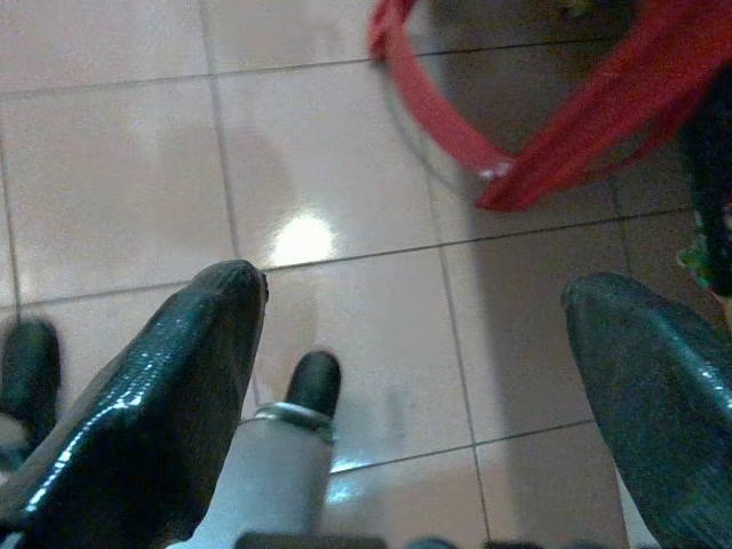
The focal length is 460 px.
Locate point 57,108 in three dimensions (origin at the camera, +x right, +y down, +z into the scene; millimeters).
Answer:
(-445, -232, 665)

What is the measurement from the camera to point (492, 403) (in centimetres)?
68.3

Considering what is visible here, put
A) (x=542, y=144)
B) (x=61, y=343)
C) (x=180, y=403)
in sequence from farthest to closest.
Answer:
(x=61, y=343), (x=542, y=144), (x=180, y=403)

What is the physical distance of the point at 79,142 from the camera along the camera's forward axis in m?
0.66

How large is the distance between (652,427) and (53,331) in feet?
2.42

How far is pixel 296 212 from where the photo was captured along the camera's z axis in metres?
0.68

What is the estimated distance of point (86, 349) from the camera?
632 millimetres

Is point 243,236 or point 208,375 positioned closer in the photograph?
point 208,375

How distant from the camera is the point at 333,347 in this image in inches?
26.35

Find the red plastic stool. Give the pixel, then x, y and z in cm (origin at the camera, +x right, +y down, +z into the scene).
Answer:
(554, 151), at (20.7, -13.0, 51.1)

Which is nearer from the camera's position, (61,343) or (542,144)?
(542,144)

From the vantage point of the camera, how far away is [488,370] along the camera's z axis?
688mm

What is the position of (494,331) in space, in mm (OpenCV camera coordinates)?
(192, 93, 695)

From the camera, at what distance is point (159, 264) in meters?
0.65

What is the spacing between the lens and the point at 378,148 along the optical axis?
2.326ft

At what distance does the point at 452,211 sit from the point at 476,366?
23.6 centimetres

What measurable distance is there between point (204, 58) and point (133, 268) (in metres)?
0.33

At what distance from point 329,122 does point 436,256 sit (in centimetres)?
26.0
